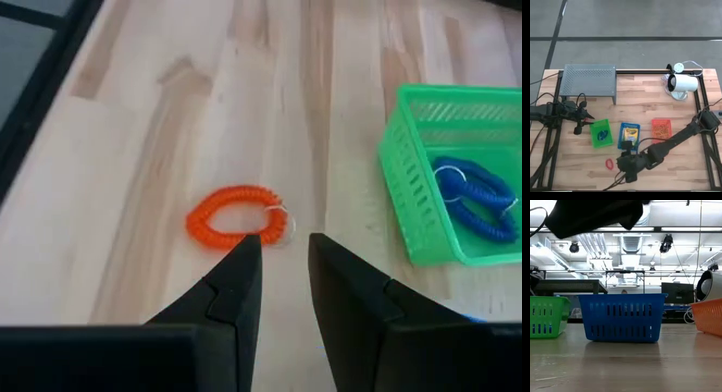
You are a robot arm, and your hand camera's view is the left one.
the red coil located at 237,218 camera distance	0.217 metres.
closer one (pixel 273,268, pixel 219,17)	Pixel 273,268.
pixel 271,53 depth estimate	0.284 metres.
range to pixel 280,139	0.249 metres.
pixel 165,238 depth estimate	0.205 metres.
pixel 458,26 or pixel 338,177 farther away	Pixel 458,26.
